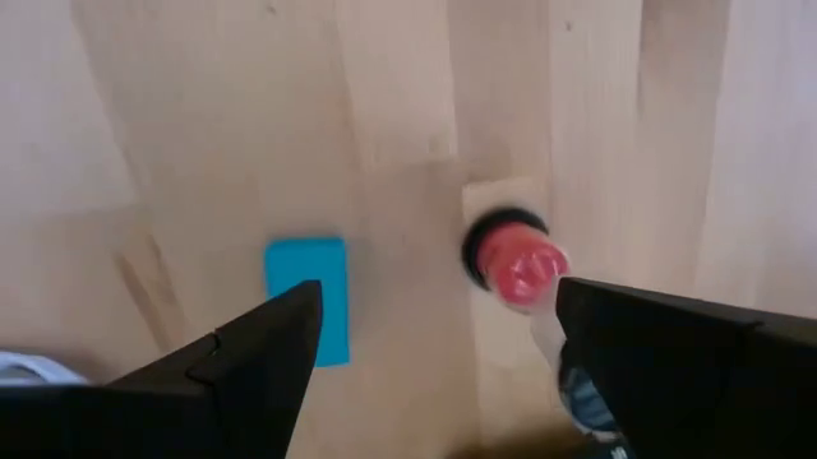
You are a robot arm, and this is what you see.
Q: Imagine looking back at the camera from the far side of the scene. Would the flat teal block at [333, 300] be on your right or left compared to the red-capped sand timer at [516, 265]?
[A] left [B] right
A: [B] right
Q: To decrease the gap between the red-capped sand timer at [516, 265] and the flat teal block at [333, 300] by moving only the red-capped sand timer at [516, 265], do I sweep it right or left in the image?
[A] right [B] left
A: [B] left
